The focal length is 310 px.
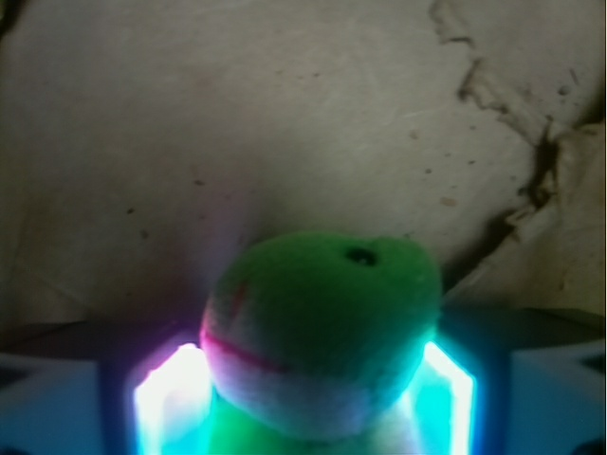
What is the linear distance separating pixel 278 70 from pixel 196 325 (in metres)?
0.057

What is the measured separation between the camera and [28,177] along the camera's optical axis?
61 millimetres

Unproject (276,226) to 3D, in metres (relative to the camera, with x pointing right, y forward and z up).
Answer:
(-0.002, 0.066, 0.001)

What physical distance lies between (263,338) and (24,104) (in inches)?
2.56

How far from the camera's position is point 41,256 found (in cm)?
6.4

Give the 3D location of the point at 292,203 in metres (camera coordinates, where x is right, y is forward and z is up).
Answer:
(0.001, 0.065, 0.006)

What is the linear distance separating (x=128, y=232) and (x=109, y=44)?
0.120 feet

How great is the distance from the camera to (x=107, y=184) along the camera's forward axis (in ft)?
0.204

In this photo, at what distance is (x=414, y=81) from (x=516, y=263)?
4.6cm

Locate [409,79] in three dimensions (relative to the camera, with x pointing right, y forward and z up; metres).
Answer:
(0.024, 0.061, 0.030)

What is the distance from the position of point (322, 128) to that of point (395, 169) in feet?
0.056

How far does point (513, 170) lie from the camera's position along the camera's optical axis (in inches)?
2.52

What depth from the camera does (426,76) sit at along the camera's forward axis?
0.061 metres

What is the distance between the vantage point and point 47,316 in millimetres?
68

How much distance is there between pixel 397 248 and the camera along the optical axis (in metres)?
0.065

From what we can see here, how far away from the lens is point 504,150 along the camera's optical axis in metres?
0.063

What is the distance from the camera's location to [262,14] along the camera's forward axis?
0.184 ft
